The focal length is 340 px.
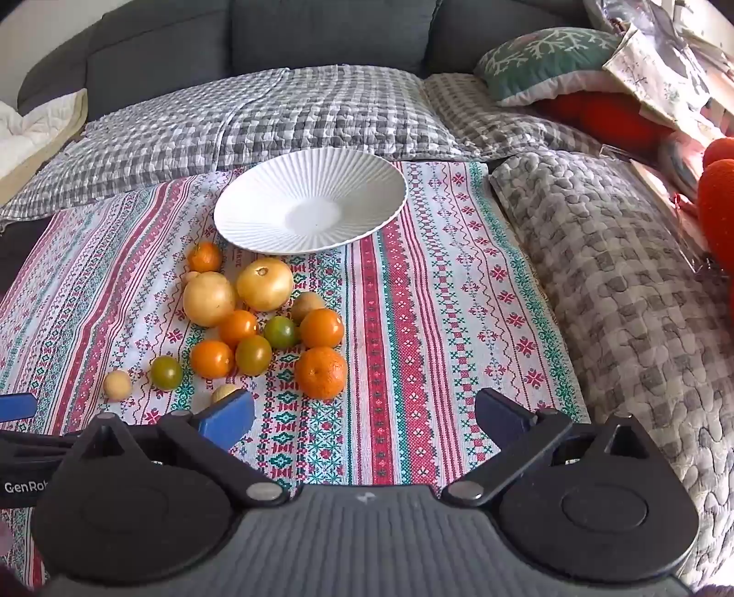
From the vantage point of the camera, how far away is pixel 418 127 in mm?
444

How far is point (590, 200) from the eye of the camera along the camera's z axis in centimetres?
30.4

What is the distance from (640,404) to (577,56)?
0.521 metres

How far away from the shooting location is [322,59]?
72.4 centimetres

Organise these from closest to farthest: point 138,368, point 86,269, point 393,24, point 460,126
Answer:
point 138,368, point 86,269, point 460,126, point 393,24

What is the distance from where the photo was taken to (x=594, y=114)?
1.358 feet

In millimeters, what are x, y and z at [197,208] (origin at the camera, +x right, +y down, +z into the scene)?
(-215, -134, 392)

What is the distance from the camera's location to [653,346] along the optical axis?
19.6 cm

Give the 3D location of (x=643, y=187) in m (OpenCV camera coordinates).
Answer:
(0.367, -0.163, 0.313)

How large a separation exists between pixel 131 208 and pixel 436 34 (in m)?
0.837

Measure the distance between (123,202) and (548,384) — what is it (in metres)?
0.620

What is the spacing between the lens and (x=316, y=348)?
0.795 ft

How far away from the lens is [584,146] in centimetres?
41.6

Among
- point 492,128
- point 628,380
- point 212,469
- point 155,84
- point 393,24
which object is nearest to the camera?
point 212,469

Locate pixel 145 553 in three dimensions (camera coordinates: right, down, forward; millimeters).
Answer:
(-33, 37, 34)

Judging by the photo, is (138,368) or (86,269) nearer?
(138,368)

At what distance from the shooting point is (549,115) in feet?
1.501

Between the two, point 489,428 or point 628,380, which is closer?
point 489,428

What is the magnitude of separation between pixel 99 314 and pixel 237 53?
2.832ft

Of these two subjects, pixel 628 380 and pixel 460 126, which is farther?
pixel 460 126

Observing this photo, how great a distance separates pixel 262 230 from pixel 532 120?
427 mm

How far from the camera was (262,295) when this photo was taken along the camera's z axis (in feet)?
0.928

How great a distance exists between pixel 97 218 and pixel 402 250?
1.632ft
